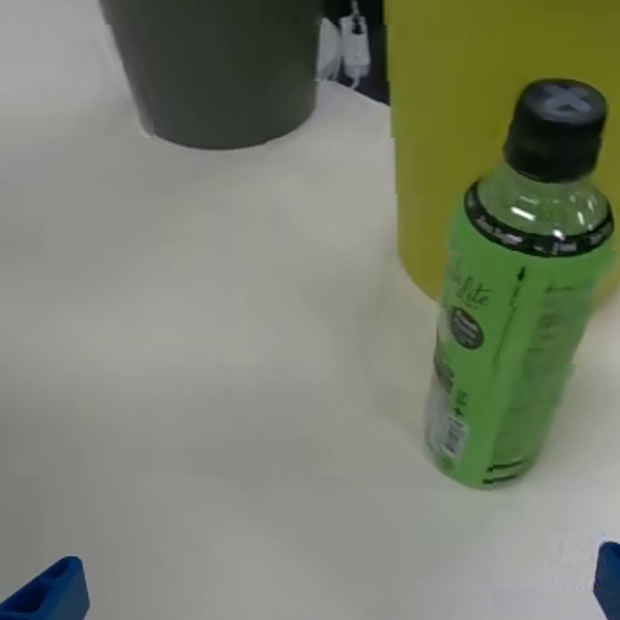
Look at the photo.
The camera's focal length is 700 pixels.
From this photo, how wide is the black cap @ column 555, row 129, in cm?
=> 3.0 cm
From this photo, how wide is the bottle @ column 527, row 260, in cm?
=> 5.8 cm
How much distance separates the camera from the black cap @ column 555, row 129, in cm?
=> 22.2 cm
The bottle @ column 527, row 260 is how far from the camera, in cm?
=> 24.6 cm
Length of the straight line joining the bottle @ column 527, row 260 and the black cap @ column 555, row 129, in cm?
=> 4.5 cm
